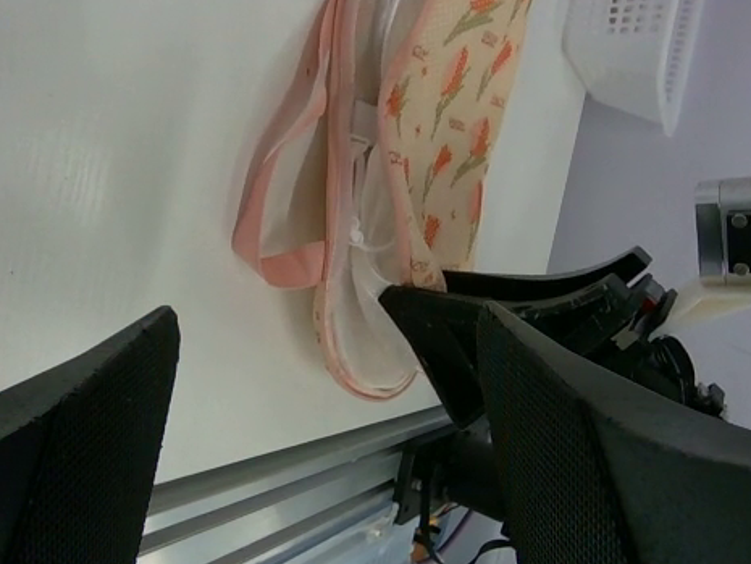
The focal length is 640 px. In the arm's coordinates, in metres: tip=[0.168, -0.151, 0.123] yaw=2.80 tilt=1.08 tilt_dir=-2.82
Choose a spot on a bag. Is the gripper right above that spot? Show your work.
Bag: at (428, 2)
Going straight down, the gripper lands at: (33, 235)
Gap right in the image: about 0.189 m
Gap up in the image: about 0.079 m
Image right, in the arm's axes = (cos(yaw), sin(yaw)) = (cos(2.80), sin(2.80)) = (-0.942, 0.335)
Image up, in the arm's axes = (-sin(yaw), cos(yaw)) = (-0.335, -0.942)
Move = gap right * image right + gap up * image up = 0.189 * (-0.942, 0.335) + 0.079 * (-0.335, -0.942) = (-0.205, -0.011) m
New position = tip + move = (0.168, -0.151) + (-0.205, -0.011) = (-0.037, -0.162) m
Distance to move = sqrt((-0.205)^2 + (-0.011)^2) = 0.205 m
Lined up (within 0.02 m)? 0.205 >= 0.02, so no
